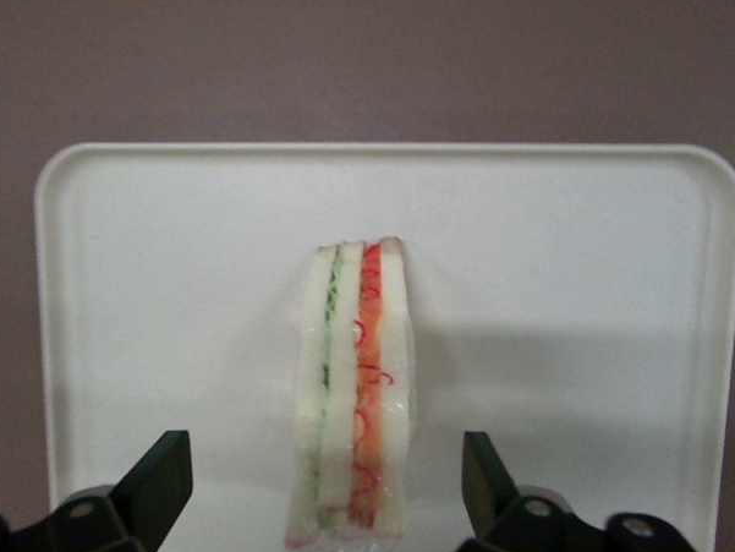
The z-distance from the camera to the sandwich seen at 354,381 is 18.7 cm.
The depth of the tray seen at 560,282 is 25.5 cm.
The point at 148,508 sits 11.8 cm from the camera.
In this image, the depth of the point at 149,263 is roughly 27.2 cm.
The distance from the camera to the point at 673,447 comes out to 25.7 cm.
